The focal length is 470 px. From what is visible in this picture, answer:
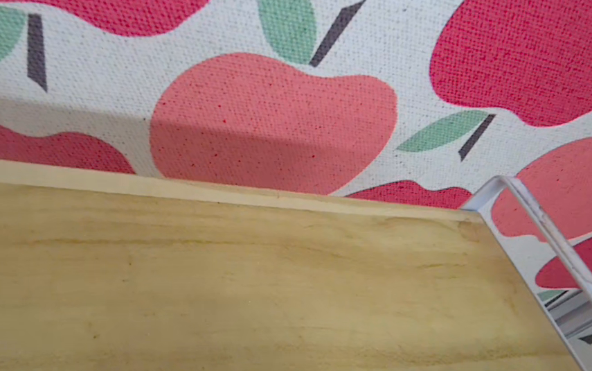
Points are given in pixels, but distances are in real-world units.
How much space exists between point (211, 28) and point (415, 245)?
15.5cm

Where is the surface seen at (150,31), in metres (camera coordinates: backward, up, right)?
(-0.254, 0.082, -0.084)

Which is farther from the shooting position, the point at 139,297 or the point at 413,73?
the point at 413,73

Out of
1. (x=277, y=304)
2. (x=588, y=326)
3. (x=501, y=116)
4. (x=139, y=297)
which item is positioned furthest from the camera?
(x=588, y=326)

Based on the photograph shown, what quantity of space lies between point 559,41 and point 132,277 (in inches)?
13.50

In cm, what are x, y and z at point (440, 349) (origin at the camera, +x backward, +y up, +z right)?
(-19.4, -5.8, 5.2)

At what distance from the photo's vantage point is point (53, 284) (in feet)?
0.421

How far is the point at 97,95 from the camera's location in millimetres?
268

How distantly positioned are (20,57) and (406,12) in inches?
9.10

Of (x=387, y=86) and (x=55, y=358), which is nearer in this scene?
(x=55, y=358)

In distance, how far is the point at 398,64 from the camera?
13.30 inches

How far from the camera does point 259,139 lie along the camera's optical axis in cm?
34.1

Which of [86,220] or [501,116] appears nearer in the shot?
[86,220]

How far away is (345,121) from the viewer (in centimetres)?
35.9

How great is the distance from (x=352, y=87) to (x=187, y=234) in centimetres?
20.4

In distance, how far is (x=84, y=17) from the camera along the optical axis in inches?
9.17

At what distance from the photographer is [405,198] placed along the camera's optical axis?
45.3 centimetres

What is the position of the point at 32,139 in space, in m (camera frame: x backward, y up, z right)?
(-0.270, 0.028, -0.169)

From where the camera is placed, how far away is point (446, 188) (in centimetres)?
46.4

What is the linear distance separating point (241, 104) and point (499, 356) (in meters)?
0.194

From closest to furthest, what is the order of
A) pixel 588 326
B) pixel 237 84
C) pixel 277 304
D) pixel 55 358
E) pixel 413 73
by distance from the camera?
pixel 55 358 < pixel 277 304 < pixel 237 84 < pixel 413 73 < pixel 588 326

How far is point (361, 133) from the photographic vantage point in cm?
37.3

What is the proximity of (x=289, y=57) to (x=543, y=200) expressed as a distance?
336mm
